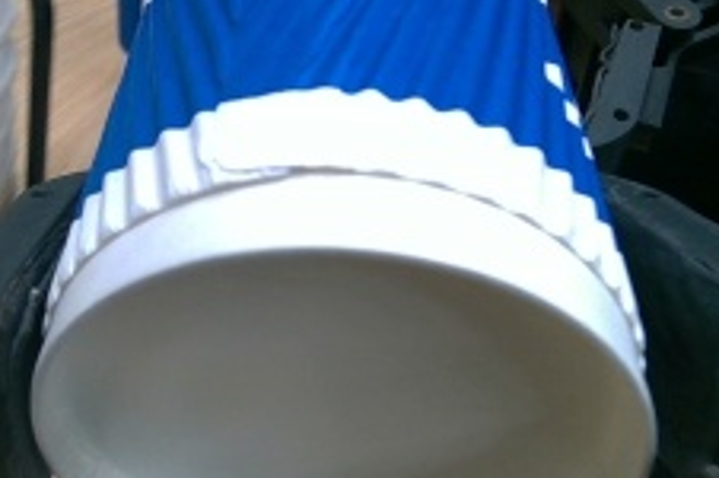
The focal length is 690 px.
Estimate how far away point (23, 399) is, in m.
0.07
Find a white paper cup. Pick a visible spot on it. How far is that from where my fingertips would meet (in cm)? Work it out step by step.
Where the fingertips would meet: pixel (320, 224), depth ≈ 11.4 cm
White paper cup: pixel (338, 383), depth ≈ 6.7 cm
Ahead = object depth − fingertip depth = 6.7 − 11.4 = -4.7 cm
Right of the fingertips ≈ -0.2 cm
Down from the fingertips ≈ 1.2 cm
Total distance = √(ahead² + right² + down²) = √((-4.7)² + (-0.2)² + 1.2²) = 4.9 cm
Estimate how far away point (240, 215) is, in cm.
5.8
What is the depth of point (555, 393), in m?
0.06
